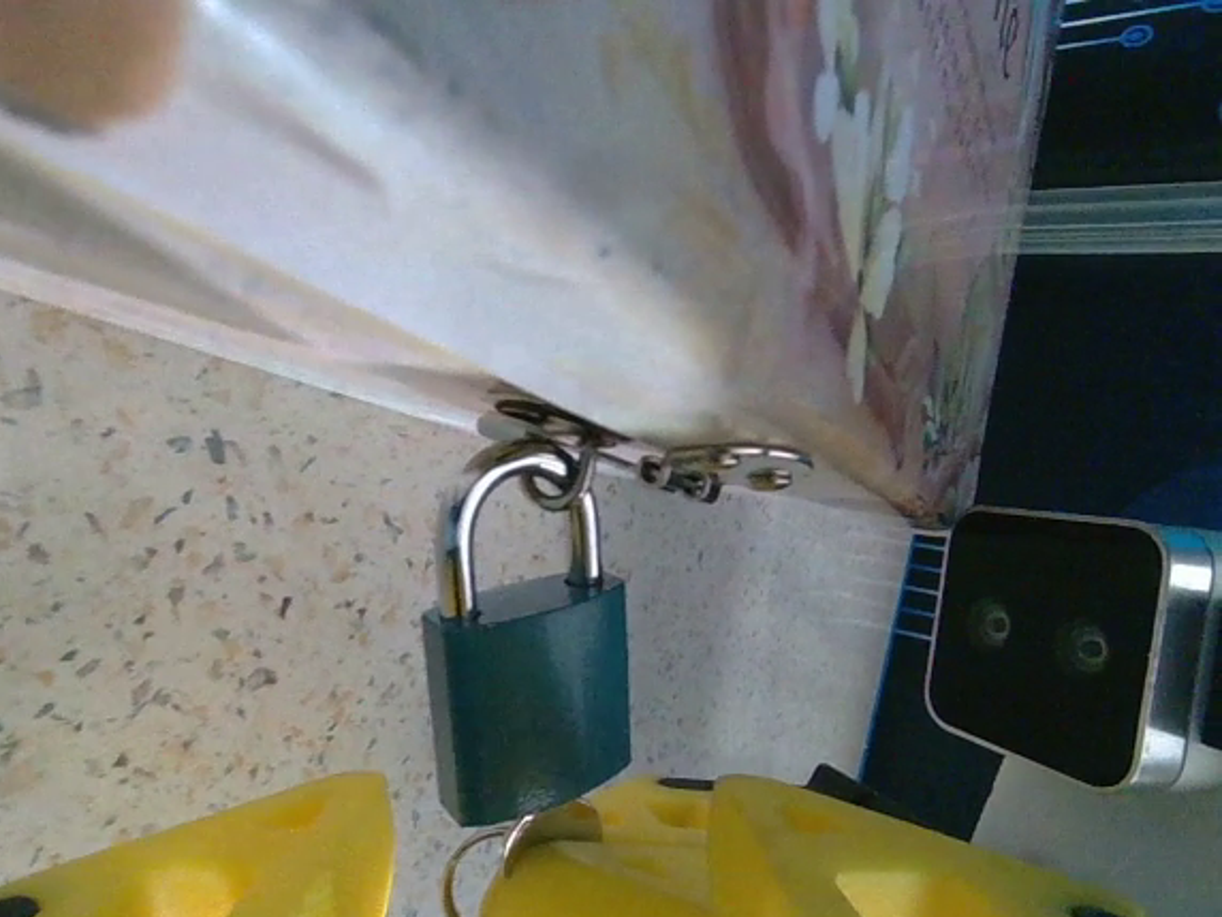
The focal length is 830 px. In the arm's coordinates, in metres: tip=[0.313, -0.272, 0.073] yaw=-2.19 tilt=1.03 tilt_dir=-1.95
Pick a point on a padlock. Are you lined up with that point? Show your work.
Padlock: pixel (526, 661)
Where the gripper would land if it went straight down: (206, 682)
Error right in the picture ≈ 0.003 m
Error up in the picture ≈ 0.016 m
Picture right, in the arm's axes = (cos(yaw), sin(yaw)) = (cos(-2.19), sin(-2.19)) = (-0.580, -0.814)
Picture up, in the arm's axes = (-sin(yaw), cos(yaw)) = (0.814, -0.580)
Move = error right × picture right + error up × picture up = 0.003 × (-0.580, -0.814) + 0.016 × (0.814, -0.580) = (0.011, -0.012) m
New position = tip + move = (0.313, -0.272) + (0.011, -0.012) = (0.324, -0.284) m
Distance to move = √(0.011² + (-0.012)²) = 0.016 m
Lined up (within 0.02 m)? 0.016 < 0.02, so yes
